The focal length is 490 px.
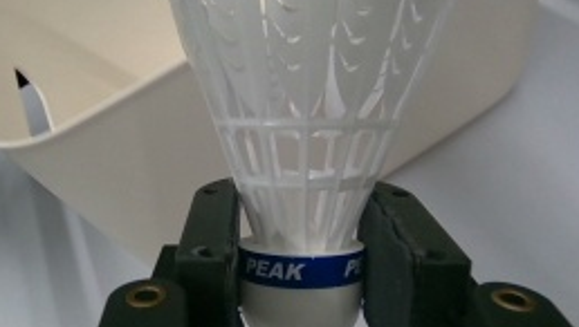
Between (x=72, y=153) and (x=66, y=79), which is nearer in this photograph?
(x=72, y=153)

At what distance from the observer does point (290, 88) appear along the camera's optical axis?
0.218 feet

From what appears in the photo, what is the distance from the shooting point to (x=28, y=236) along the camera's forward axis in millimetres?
329

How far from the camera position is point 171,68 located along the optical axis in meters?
0.155

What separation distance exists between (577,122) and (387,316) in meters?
0.246

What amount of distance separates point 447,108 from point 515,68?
0.149 ft

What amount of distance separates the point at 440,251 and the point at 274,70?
35 mm

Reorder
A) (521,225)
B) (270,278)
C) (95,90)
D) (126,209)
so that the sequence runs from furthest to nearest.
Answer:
(95,90) > (521,225) > (126,209) > (270,278)

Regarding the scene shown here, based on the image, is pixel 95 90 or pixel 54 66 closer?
pixel 54 66

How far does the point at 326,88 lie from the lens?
6.7cm

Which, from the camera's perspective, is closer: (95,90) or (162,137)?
(162,137)

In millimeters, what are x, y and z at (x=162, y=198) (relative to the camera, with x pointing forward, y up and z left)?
(198, -14, 53)

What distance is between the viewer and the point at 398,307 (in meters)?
0.074

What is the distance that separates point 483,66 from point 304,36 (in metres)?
0.213

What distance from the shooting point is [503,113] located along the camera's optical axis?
29.1 centimetres

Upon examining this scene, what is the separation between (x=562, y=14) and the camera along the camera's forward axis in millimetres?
322

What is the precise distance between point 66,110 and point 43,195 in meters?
0.103

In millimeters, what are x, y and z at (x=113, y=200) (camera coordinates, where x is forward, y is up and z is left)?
(189, -15, 70)

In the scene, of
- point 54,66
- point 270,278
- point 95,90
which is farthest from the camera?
point 95,90

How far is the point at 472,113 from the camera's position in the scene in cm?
27.8

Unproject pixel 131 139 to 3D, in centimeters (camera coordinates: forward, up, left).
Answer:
(16.7, 0.8, 5.5)

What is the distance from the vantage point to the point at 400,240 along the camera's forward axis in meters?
0.073
